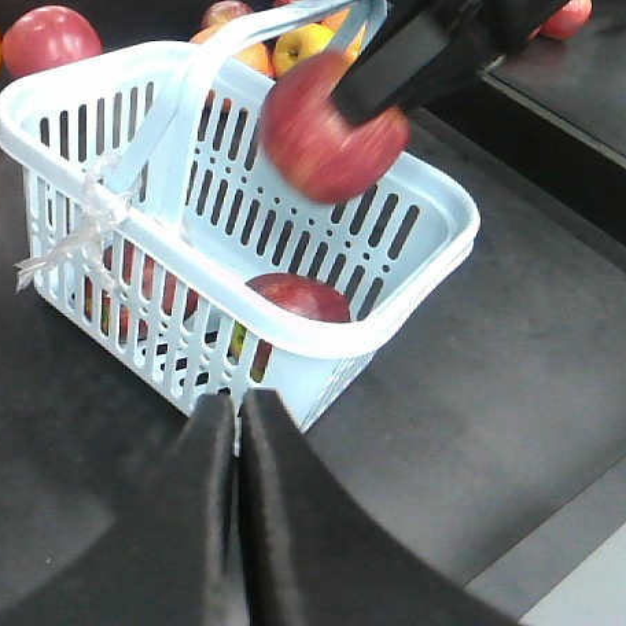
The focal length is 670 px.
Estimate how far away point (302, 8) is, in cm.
33.8
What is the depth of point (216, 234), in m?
0.57
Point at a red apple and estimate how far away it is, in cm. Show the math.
Pixel: (331, 158)
Opposite edges: (278, 81), (378, 179)
Span in the image = sqrt((378 - 278)^2 + (179 - 81)^2) = 140 px
Real span: about 7.5 cm
Distance from the camera = focal length * real span / span in the image = 670 * 7.5 / 140 = 35.9 cm
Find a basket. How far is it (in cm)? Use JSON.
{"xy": [154, 288], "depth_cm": 38.4}
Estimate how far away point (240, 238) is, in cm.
56.8
